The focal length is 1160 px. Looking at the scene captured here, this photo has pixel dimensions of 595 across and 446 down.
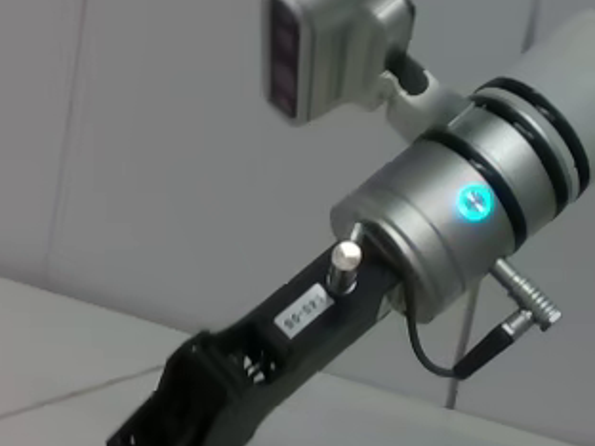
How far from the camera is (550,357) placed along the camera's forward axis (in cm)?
85.5

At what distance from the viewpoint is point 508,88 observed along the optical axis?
491 millimetres

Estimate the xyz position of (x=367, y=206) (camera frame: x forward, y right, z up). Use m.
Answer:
(0.461, 0.028, 0.006)

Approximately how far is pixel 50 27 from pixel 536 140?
60.9 centimetres

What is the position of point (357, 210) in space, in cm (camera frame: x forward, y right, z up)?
(46.4, 2.4, 0.5)

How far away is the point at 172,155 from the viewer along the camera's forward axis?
95.6 centimetres

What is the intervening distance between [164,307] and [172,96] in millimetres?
177

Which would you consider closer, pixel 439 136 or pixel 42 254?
pixel 439 136

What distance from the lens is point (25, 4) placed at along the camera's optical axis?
0.991 meters

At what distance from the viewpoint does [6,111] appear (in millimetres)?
1009

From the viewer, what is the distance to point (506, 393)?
34.18 inches

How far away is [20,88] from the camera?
1002mm

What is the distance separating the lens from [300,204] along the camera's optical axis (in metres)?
0.920

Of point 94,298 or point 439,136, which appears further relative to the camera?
point 94,298

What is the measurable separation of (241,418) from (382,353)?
462 mm

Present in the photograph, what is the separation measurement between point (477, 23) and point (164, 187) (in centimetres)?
28.7

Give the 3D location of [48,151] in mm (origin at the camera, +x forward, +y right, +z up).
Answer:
(998, -214, 61)

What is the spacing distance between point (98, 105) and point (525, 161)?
22.47 inches

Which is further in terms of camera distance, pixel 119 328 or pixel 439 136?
pixel 119 328

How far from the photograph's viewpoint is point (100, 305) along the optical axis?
0.990 meters

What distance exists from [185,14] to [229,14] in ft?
0.127
